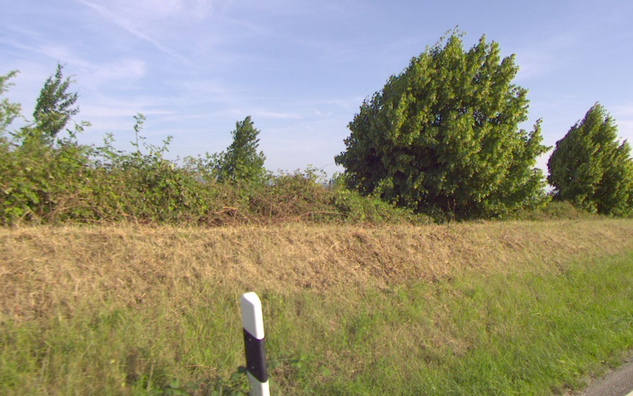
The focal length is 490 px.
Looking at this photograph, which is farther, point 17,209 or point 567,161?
point 567,161

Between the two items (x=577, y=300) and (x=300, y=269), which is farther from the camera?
(x=577, y=300)

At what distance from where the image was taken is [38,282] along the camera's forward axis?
11.1 feet

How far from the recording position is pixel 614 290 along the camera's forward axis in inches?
337

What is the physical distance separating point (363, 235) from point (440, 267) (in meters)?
1.12

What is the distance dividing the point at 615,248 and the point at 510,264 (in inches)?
205

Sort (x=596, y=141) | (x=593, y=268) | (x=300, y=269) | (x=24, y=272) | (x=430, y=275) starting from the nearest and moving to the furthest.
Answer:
1. (x=24, y=272)
2. (x=300, y=269)
3. (x=430, y=275)
4. (x=593, y=268)
5. (x=596, y=141)

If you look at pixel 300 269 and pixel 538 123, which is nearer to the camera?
pixel 300 269

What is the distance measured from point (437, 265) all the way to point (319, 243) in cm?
183

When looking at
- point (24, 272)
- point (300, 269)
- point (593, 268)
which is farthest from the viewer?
point (593, 268)

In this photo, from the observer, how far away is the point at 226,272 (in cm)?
436

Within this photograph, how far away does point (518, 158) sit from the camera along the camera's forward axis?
1341 cm

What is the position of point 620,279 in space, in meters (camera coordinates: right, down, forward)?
(5.41, 1.41, 9.02)

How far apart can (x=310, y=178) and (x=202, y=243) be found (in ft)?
15.9

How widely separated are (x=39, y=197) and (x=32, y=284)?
9.00ft

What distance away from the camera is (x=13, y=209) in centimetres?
507

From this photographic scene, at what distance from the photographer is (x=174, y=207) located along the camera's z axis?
23.4 ft

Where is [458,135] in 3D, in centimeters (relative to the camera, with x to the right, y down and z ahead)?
(336, -143, 1194)

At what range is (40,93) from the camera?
2373cm

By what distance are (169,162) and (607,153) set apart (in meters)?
24.1

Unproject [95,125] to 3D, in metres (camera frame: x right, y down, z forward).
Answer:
(-2.70, -0.85, 5.89)

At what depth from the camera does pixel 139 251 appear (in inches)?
164

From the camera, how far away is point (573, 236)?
10749 mm
